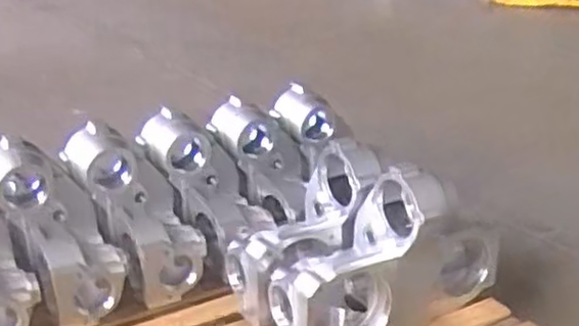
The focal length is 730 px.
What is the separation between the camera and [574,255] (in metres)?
1.818

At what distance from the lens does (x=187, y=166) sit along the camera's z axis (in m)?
1.534

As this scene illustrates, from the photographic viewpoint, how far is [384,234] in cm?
128.4

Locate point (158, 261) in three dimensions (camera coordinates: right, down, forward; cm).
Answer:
(-25.4, 19.0, 143.4)

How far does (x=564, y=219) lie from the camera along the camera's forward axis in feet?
6.480

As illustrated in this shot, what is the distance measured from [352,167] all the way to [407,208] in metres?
0.131

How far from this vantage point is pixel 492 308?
1395 millimetres

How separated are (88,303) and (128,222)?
0.177 m

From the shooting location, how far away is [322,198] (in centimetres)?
140.4

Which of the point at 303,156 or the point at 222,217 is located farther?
the point at 303,156

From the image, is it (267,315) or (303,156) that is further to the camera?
(303,156)

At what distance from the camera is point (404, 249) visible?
1.262m

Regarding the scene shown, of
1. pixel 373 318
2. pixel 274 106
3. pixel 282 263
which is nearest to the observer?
pixel 373 318

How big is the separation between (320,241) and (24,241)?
0.546m

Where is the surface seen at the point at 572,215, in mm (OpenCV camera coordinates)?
(789, 146, 2002)

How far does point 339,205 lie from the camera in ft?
4.538

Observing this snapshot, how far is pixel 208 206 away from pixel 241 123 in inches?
8.96

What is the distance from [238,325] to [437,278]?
389 mm

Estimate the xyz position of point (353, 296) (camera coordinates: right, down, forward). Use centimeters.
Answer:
(11.7, 24.4, 133.1)

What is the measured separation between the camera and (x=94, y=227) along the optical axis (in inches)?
57.69

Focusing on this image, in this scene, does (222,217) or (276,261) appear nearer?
(276,261)

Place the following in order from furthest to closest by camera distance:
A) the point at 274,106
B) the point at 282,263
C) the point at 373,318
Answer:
the point at 274,106 > the point at 282,263 > the point at 373,318

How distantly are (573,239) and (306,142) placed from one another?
766 millimetres
